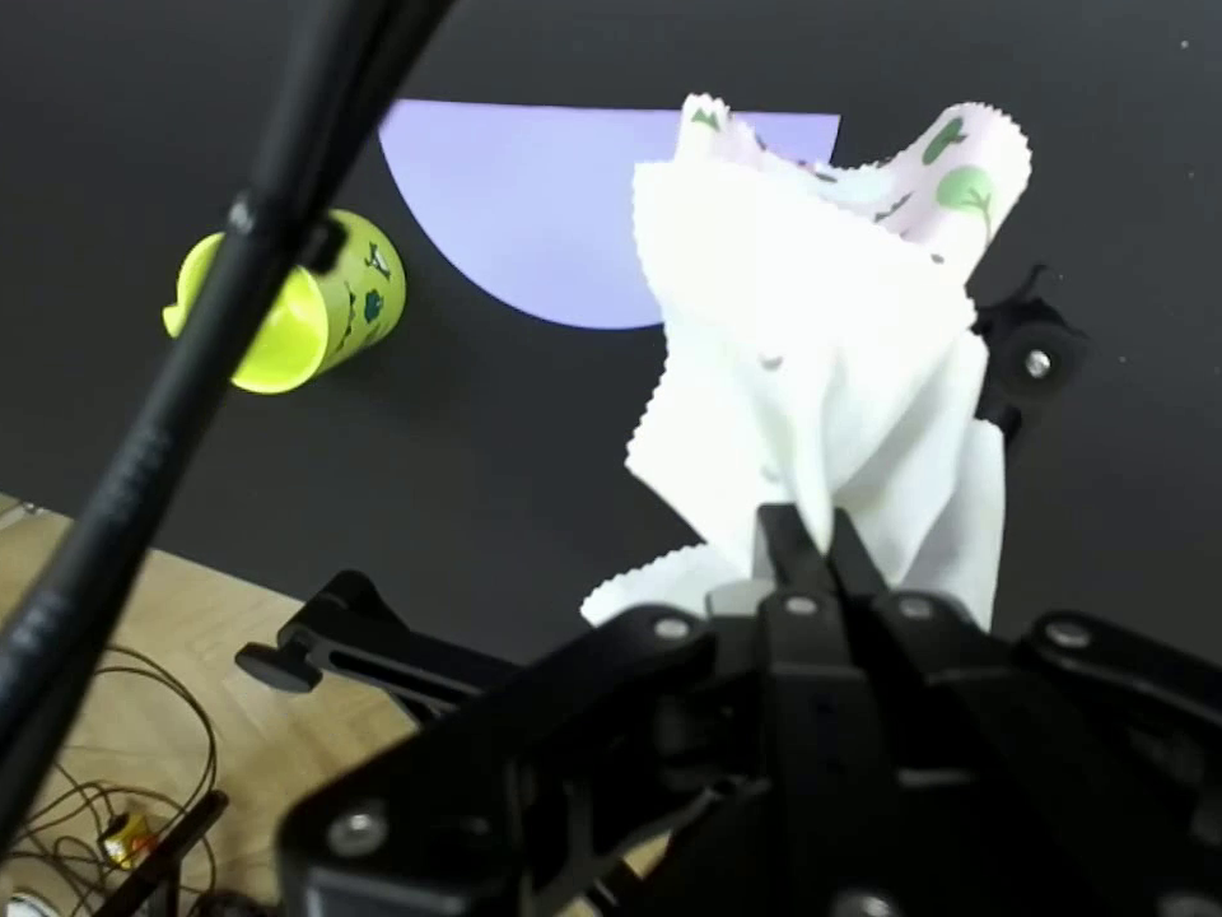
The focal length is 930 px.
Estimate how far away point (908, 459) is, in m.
0.185
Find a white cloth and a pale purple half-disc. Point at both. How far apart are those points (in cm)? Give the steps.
White cloth: at (806, 259), depth ≈ 17.8 cm
Pale purple half-disc: at (512, 173), depth ≈ 52.6 cm
Gap in the image plane ≈ 16.1 cm
Depth gap = 52.6 - 17.8 = 34.8 cm
Distance = √(gap in the image plane² + depth gap²) = √(16.1² + 34.8²) = 38.3 cm
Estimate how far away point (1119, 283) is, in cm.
48.0
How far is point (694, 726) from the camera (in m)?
0.122
